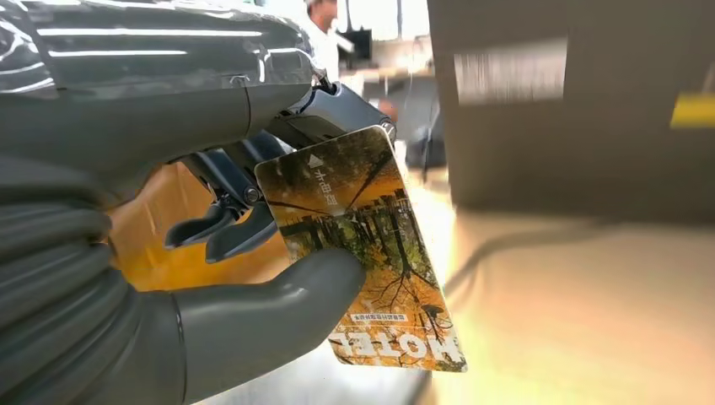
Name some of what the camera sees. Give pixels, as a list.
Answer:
- card (362, 254)

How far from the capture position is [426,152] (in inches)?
17.16

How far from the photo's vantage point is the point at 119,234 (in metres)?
0.17
